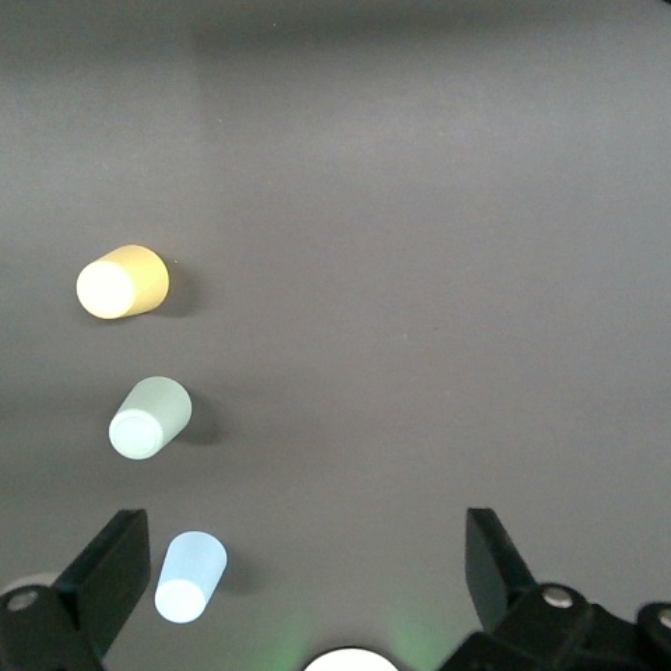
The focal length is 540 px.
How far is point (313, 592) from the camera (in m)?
0.71
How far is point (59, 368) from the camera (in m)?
0.63
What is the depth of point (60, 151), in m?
0.57
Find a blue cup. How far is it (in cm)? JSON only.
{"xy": [190, 576], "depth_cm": 60.9}
